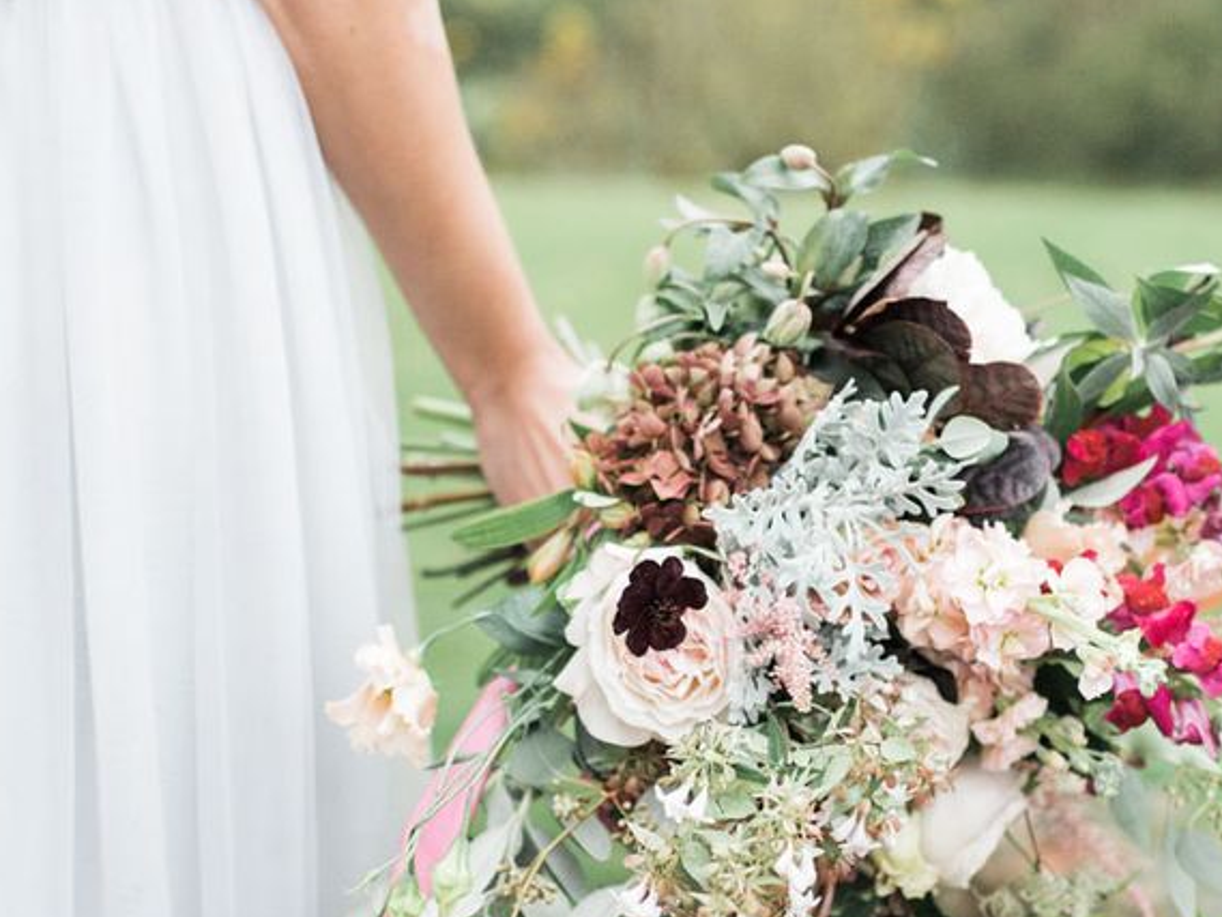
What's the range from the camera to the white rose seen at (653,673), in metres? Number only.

1.12

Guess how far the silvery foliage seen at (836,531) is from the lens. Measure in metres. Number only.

1.13

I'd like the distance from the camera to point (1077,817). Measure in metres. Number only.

1.29

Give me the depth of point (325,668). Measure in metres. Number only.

1.27

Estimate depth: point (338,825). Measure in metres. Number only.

1.31

